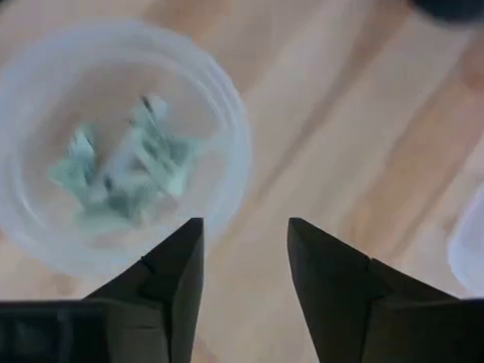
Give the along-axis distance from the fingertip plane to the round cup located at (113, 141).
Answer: 8.1 cm
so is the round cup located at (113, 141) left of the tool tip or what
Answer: yes
